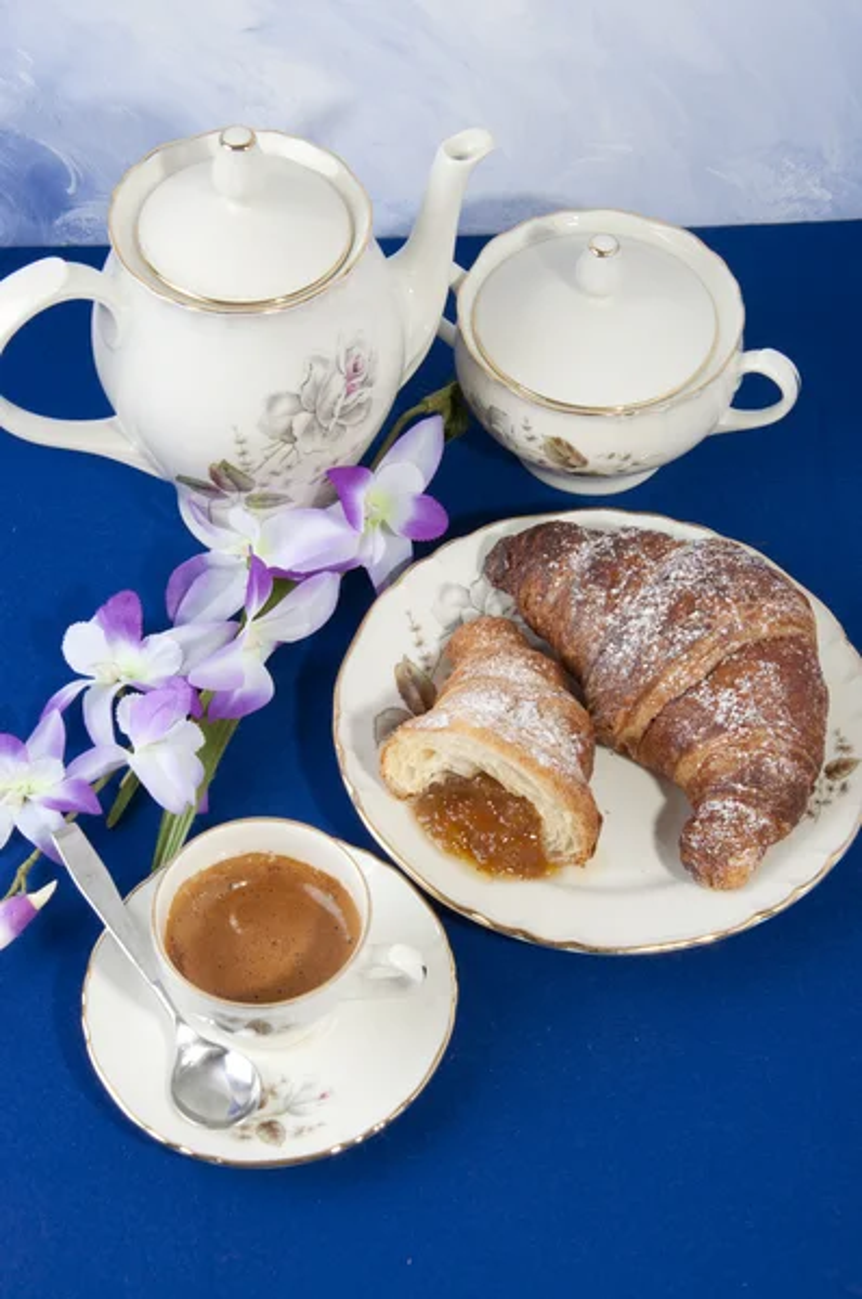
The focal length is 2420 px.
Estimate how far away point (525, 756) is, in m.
0.79
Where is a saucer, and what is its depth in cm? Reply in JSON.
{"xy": [295, 1074], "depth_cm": 75.8}
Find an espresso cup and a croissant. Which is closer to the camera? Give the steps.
Espresso cup: at (315, 1001), depth ≈ 72.3 cm
Croissant: at (685, 674), depth ≈ 82.2 cm
Compare the depths: 72.3 < 82.2
Answer: espresso cup
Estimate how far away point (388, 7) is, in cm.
92.1
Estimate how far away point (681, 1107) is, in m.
0.78
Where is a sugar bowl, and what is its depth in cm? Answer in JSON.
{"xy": [607, 349], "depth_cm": 87.2}
